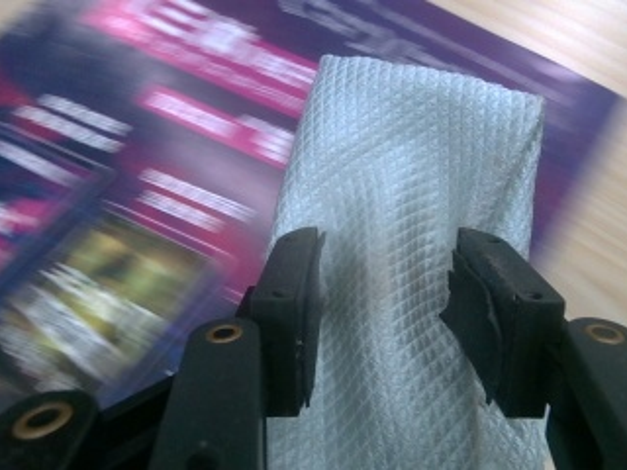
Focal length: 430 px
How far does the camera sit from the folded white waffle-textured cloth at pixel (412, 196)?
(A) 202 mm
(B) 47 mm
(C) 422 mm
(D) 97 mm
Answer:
(D)
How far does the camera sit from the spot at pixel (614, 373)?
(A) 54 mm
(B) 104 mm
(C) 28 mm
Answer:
(A)
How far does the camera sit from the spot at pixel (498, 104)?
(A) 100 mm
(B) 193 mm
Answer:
(A)
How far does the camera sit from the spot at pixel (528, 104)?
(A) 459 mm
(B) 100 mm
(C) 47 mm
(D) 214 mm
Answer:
(B)
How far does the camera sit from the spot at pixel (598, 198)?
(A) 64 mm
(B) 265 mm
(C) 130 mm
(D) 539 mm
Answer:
(C)
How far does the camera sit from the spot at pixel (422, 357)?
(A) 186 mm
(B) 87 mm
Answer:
(B)
